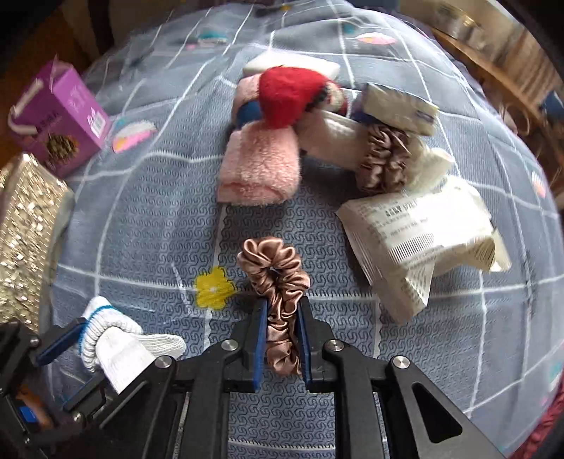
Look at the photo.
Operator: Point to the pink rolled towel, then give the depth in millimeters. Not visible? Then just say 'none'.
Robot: column 259, row 166, 116 mm
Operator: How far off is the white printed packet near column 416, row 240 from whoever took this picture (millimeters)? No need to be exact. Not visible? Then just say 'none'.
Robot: 101 mm
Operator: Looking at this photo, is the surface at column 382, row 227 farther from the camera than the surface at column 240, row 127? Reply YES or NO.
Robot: NO
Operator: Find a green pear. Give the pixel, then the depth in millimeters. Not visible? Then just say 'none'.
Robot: none
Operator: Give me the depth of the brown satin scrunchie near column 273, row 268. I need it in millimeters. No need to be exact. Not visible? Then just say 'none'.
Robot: 113 mm
